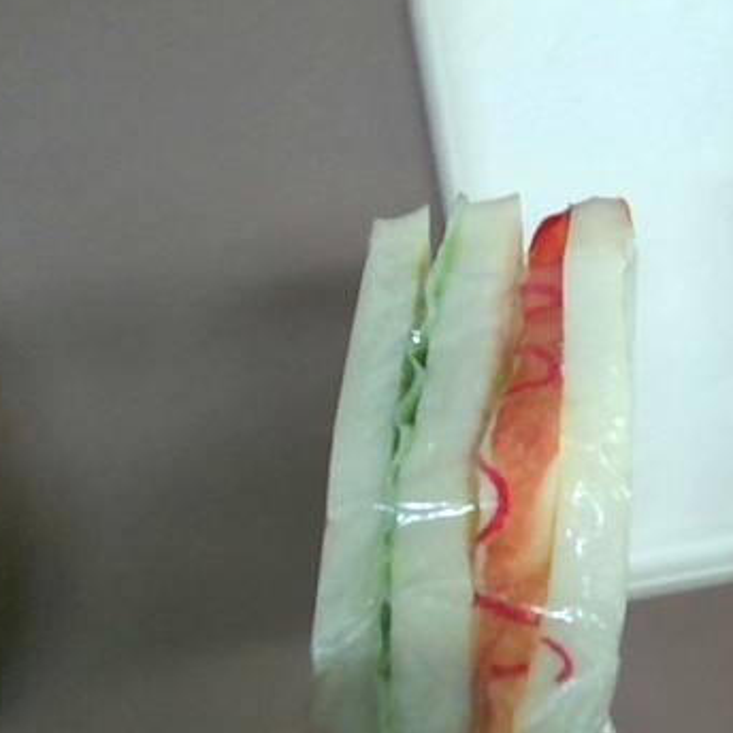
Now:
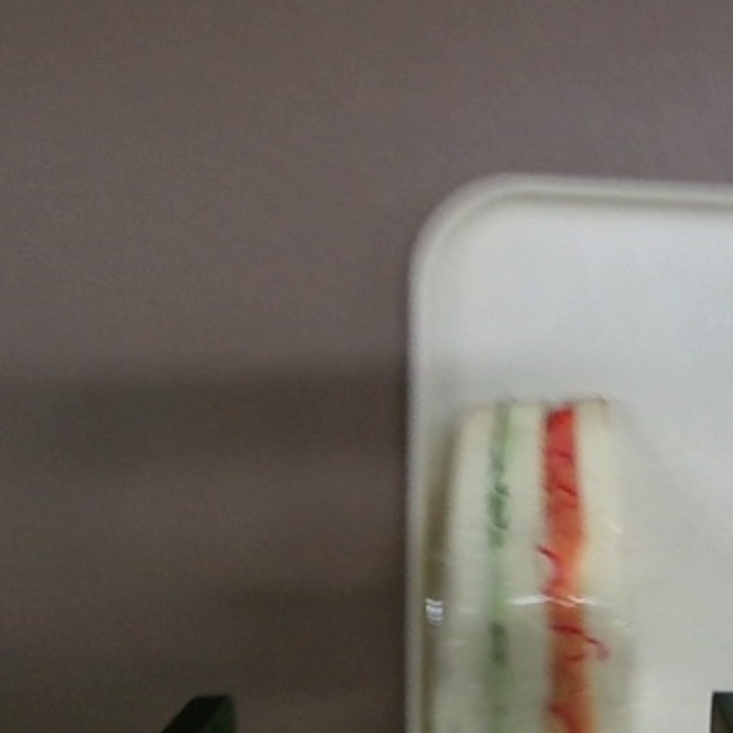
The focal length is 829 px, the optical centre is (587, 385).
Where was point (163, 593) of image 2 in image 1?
[246, 342]
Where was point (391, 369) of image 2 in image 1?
[409, 99]
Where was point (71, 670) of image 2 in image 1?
[183, 422]
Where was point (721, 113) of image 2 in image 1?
out of view
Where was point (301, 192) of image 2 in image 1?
out of view
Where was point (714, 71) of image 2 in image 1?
out of view
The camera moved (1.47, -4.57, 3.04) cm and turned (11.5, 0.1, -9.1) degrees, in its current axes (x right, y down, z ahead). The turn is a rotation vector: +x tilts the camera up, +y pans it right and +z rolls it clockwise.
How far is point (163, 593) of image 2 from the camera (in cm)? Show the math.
Match in image 1: (246, 342)
Lens distortion: small
With the camera's turn undone = (246, 342) rotated by (-11.5, -0.1, 9.1) degrees = (241, 455)
Parallax in y = 455 - 593 = -138 px
Pixels from centre = 455 - 385 = 70 px
Depth = (focal length · move down - pixels from centre · move ahead) / parallax = (829 · (-4.57) - 70 · 3.04) / (-138) = (-3788.53 - 212.8) / (-138) = -4001.33 / (-138) = 29.0 cm
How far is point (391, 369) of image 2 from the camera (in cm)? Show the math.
Match in image 1: (409, 99)
Lens distortion: small
With the camera's turn undone = (409, 99) rotated by (-11.5, -0.1, 9.1) degrees = (449, 252)
Parallax in y = 252 - 369 = -117 px
Pixels from centre = 252 - 385 = -133 px
Depth = (focal length · move down - pixels from centre · move ahead) / parallax = (829 · (-4.57) - (-133) · 3.04) / (-117) = (-3788.53 - (-404.32)) / (-117) = -3384.21 / (-117) = 28.9 cm
